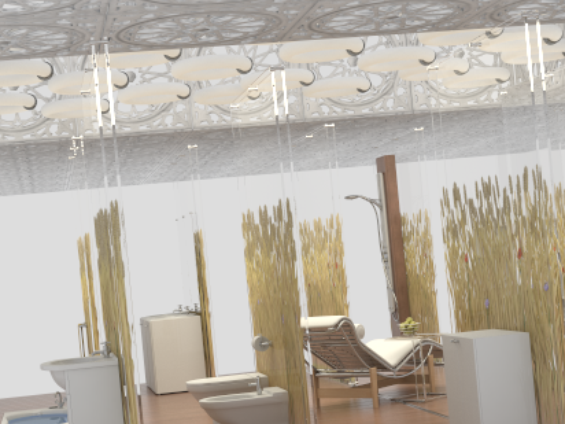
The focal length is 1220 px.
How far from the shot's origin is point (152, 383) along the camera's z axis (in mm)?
13144

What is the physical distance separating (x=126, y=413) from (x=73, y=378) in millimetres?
492

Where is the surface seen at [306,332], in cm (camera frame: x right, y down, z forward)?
(16, 81, 812)

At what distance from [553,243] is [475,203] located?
1.13 metres

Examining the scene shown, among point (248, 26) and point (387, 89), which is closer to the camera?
point (248, 26)

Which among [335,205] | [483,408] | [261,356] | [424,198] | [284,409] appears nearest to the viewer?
[483,408]

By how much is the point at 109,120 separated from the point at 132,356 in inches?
52.4

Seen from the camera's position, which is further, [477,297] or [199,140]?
[199,140]

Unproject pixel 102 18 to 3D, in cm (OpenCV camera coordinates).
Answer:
(-104, -112, 706)

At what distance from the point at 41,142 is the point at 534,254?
22.8 ft

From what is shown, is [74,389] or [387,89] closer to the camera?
[74,389]

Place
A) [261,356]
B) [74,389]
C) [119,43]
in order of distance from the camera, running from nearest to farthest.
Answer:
[74,389]
[119,43]
[261,356]

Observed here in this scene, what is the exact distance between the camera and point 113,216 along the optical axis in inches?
271

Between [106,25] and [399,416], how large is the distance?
4.04 metres

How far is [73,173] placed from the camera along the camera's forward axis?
11.8 metres

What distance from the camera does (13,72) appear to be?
32.0ft

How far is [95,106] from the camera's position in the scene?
680 cm

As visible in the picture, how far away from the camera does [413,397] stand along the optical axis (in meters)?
10.7

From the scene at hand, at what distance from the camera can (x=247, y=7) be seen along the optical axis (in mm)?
7176

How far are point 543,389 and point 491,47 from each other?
2130 millimetres

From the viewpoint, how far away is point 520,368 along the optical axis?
740cm

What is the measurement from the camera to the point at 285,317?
8406 mm

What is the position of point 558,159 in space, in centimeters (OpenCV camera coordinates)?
(219, -41, 983)
